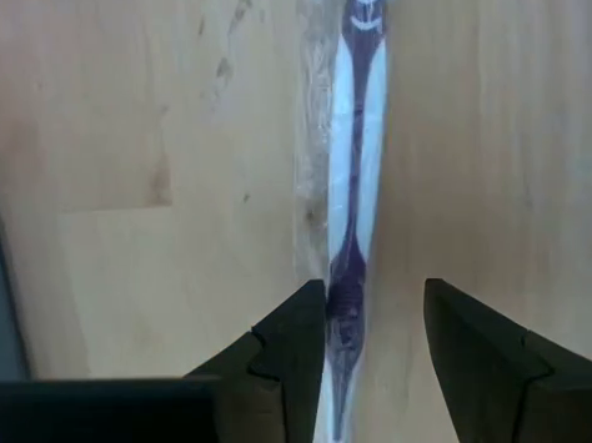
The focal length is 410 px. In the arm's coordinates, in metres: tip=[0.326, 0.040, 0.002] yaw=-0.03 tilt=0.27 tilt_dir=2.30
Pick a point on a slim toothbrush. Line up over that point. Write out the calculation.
Slim toothbrush: pixel (361, 60)
Where the gripper would land: (376, 283)
Gap right in the image ~ -0.004 m
Gap up in the image ~ 0.061 m
Image right, in the arm's axes = (cos(yaw), sin(yaw)) = (cos(-0.03), sin(-0.03)) = (1.000, -0.030)
Image up, in the arm's axes = (-sin(yaw), cos(yaw)) = (0.030, 1.000)
Move = gap right * image right + gap up * image up = -0.004 * (1.000, -0.030) + 0.061 * (0.030, 1.000) = (-0.002, 0.061) m
New position = tip + move = (0.326, 0.040) + (-0.002, 0.061) = (0.324, 0.101) m
Length of the move = sqrt((-0.002)**2 + 0.061**2) = 0.061 m
Lined up before the move (within 0.02 m)? 0.061 >= 0.02, so no
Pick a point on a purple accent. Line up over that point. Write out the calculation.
Purple accent: pixel (339, 356)
Where the gripper would land: (376, 283)
Gap right in the image ~ -0.010 m
Gap up in the image ~ -0.023 m
Image right, in the arm's axes = (cos(yaw), sin(yaw)) = (cos(-0.03), sin(-0.03)) = (1.000, -0.030)
Image up, in the arm's axes = (-sin(yaw), cos(yaw)) = (0.030, 1.000)
Move = gap right * image right + gap up * image up = -0.010 * (1.000, -0.030) + (-0.023) * (0.030, 1.000) = (-0.011, -0.023) m
New position = tip + move = (0.326, 0.040) + (-0.011, -0.023) = (0.315, 0.017) m
Length of the move = sqrt((-0.011)**2 + (-0.023)**2) = 0.025 m
Lined up before the move (within 0.02 m)? 0.025 >= 0.02, so no
